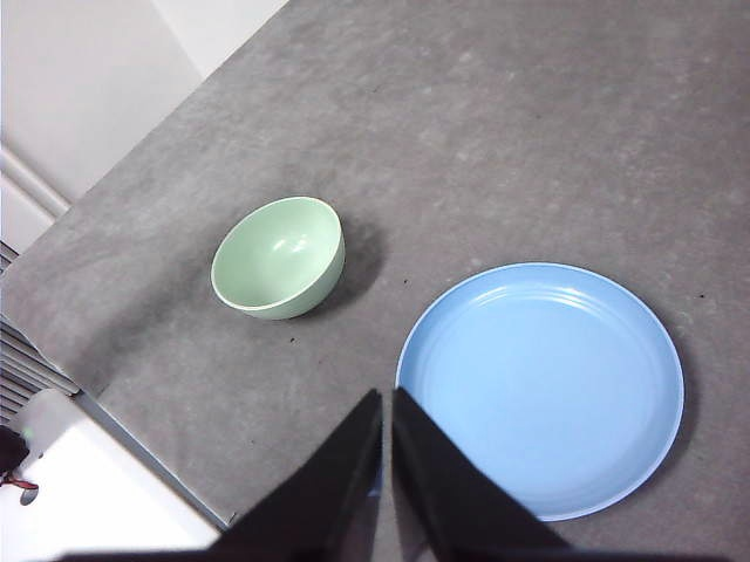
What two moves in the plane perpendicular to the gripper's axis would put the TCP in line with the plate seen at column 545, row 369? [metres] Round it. right 0.12 metres, then down 0.14 metres
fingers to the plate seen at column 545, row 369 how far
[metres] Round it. 0.31 metres
